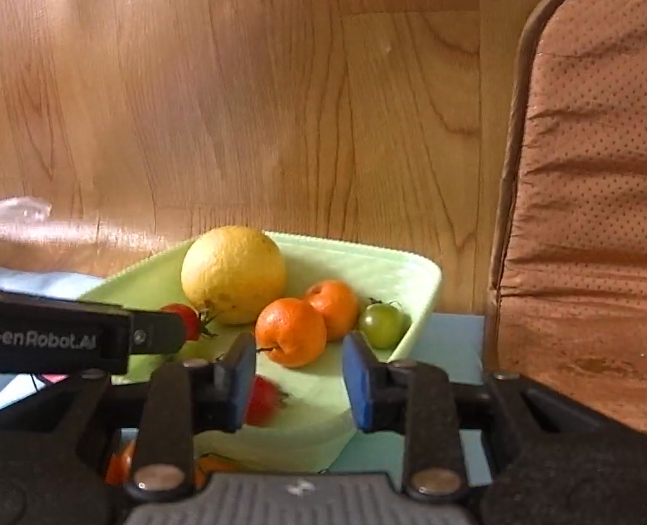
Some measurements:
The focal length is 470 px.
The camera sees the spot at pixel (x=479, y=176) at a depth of 31.2 centimeters.
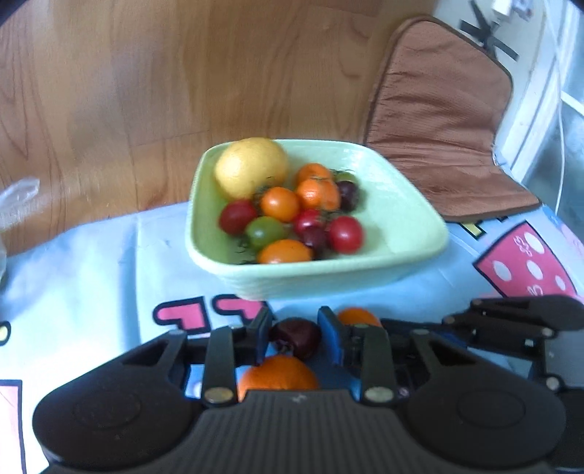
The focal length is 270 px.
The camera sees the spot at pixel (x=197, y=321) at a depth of 16.2 centimeters.
